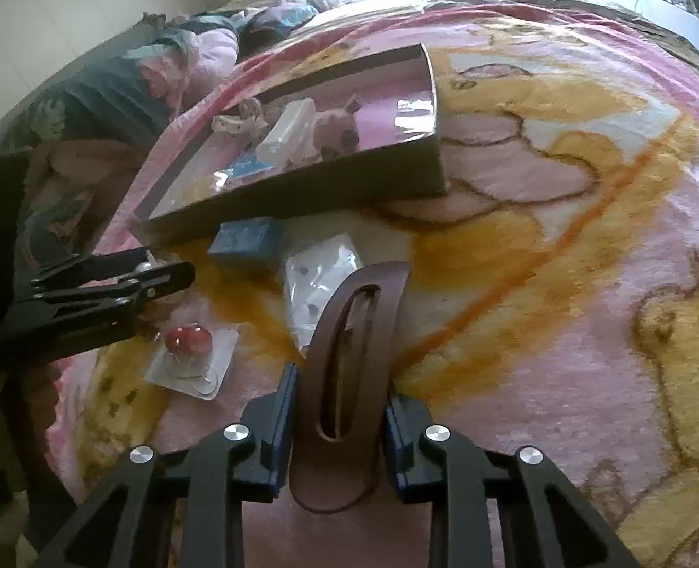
1. From the camera, how far is the brown oval hair clip at (352, 353)? Answer in millimeters. Answer in a sentence.
I'd say 112 mm.
2. Which is closer to where the photo was taken from, the pink bear blanket at (596, 265) or the red bead at (190, 343)? Tell me briefly.
the pink bear blanket
3. Depth reading at the spot at pixel (165, 58)? Answer in millimeters. Answer in a sentence.
It's 443 mm away.
4. Give me the depth of the spot at pixel (153, 414). Answer in millimeters. Tell me briefly.
Somewhere near 150 mm.
5. Depth estimate for the spot at pixel (145, 238), please. Answer in millimeters. Tell me briefly.
263 mm.
6. Could you work out the distance between the brown oval hair clip at (352, 353) and the spot at pixel (546, 425)? Answer in millimeters. Tell me briefly.
About 78 mm.
